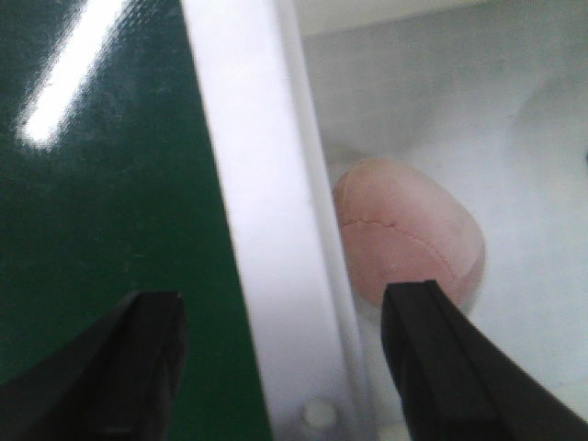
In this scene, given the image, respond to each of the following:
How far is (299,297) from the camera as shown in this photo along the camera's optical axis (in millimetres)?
78

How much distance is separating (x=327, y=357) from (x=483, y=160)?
0.830 feet

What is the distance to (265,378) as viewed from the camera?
0.256ft

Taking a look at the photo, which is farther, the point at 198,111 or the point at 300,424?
the point at 198,111

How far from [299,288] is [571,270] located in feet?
0.955

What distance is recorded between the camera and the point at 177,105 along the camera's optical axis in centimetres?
30.0

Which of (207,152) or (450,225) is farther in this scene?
(207,152)

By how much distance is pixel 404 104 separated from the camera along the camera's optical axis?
0.290 metres

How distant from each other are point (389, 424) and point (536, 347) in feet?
0.354

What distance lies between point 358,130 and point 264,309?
0.228 meters

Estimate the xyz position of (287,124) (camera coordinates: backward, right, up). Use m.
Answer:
(-0.077, 0.001, 0.013)

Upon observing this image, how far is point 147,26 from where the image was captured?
0.300 m

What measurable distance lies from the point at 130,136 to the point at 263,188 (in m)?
0.243

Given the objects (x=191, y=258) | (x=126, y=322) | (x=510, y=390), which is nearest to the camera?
(x=510, y=390)

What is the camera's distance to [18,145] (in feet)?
0.969

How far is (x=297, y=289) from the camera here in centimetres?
7.7

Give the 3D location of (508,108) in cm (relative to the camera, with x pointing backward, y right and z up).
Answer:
(-29.3, 14.5, 5.9)

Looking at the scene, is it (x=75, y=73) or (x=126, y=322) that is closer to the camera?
(x=126, y=322)

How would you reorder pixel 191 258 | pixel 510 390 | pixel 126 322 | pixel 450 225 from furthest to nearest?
pixel 191 258 → pixel 450 225 → pixel 126 322 → pixel 510 390

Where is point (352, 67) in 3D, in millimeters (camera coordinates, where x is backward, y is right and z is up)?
(-288, 44, 84)

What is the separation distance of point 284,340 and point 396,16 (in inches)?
10.13

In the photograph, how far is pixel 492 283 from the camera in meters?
0.296

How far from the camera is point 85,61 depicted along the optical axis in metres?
0.297
